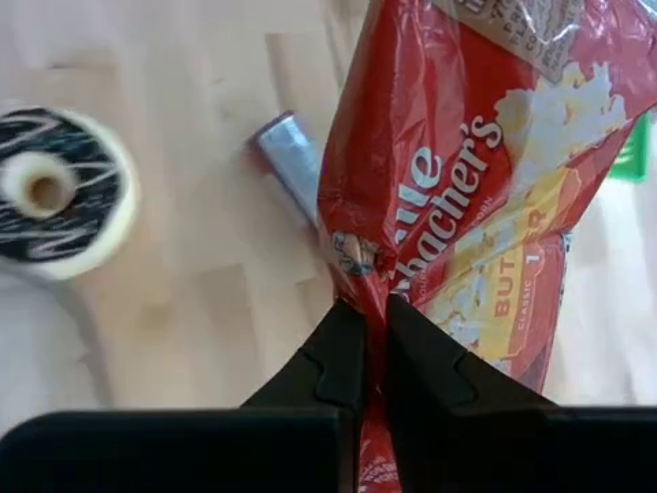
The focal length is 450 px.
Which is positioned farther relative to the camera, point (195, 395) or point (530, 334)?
point (195, 395)

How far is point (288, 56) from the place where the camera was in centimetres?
28.3

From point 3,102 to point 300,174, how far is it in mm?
157

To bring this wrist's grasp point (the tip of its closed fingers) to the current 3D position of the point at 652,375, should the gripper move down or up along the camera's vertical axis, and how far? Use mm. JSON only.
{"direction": "down", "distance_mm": 99}

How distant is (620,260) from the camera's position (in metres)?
0.38

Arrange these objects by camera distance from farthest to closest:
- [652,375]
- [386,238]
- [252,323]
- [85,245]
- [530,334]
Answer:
1. [652,375]
2. [252,323]
3. [85,245]
4. [530,334]
5. [386,238]

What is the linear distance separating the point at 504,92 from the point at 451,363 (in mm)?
64

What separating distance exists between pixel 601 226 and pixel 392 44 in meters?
0.36

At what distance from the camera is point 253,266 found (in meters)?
0.27

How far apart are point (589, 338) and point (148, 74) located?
1.261 ft

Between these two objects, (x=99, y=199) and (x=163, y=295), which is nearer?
(x=99, y=199)

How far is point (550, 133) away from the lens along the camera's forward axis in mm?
104

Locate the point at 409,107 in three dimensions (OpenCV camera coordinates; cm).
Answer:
(1.7, -2.9, 9.2)

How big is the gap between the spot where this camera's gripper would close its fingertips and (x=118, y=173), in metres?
0.17

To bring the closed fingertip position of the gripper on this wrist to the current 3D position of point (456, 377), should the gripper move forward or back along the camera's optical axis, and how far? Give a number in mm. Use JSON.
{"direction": "back", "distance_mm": 44}

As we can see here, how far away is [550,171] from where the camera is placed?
0.11 metres

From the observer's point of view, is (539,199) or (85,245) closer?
(539,199)

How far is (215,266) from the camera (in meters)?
0.26

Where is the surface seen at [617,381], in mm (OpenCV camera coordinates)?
(251, 117, 378)

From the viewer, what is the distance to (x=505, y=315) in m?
0.11

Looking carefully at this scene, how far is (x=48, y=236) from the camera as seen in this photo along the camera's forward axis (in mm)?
210

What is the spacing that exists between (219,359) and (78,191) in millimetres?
119

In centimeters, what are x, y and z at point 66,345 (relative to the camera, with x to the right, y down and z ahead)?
(-13.8, 5.2, 23.5)

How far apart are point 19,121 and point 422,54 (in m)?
0.20

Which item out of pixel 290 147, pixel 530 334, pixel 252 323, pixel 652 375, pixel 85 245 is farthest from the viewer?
pixel 652 375

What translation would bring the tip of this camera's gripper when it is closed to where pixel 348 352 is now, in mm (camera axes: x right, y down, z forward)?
(-9, 0, -35)

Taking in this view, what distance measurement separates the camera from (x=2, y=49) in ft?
0.75
